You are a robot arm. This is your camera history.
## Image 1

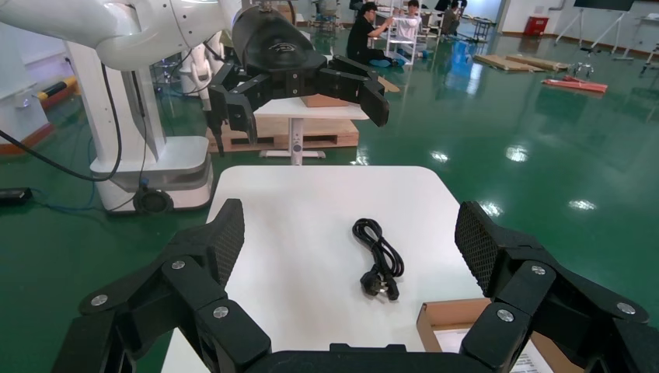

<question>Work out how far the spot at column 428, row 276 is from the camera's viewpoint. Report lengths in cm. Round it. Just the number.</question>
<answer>58</answer>
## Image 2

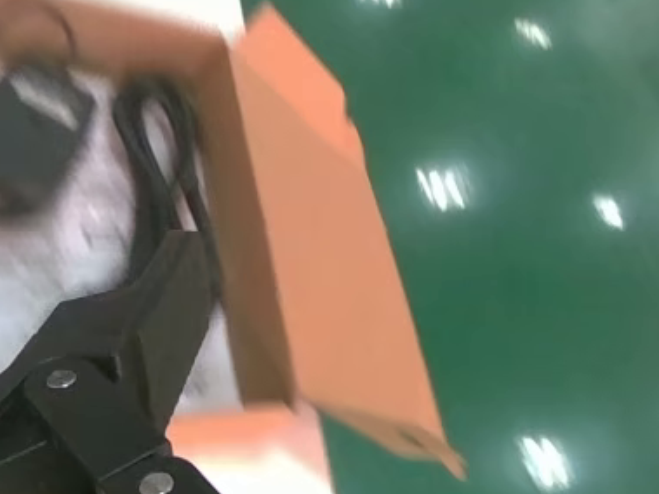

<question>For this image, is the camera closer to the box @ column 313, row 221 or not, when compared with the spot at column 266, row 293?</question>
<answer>Nope.</answer>
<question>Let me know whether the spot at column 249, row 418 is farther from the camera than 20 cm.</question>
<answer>Yep.</answer>
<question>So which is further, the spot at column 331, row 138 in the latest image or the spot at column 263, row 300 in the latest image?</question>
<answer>spot at column 331, row 138 in the latest image</answer>
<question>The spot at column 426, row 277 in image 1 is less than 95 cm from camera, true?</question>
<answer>Yep.</answer>
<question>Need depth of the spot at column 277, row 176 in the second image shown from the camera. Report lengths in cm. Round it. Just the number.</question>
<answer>43</answer>
